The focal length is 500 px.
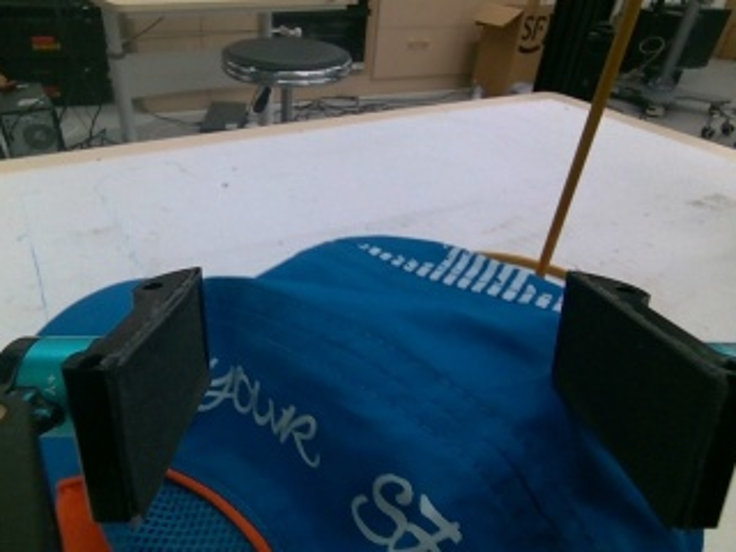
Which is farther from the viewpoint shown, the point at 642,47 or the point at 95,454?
the point at 642,47

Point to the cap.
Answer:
(399, 380)

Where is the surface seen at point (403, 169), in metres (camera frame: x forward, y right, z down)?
(0.459, 0.031, -0.098)

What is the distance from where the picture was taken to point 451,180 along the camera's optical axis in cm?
44.5

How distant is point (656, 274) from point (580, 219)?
7.8 cm

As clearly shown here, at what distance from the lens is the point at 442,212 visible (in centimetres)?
39.3

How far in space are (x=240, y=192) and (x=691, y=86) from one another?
410.4 cm

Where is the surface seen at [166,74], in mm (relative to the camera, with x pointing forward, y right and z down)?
(1755, -731, -730)

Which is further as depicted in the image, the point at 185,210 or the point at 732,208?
the point at 732,208

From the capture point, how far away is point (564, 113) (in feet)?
2.17

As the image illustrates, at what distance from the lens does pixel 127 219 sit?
0.34 m

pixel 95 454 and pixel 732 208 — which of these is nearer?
pixel 95 454

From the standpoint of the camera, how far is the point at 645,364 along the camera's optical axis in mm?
78

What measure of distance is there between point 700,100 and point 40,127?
363.8 centimetres

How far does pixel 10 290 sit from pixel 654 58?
3.93 metres

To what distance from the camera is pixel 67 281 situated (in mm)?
275

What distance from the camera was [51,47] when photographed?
7.254ft

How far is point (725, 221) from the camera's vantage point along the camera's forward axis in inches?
16.79
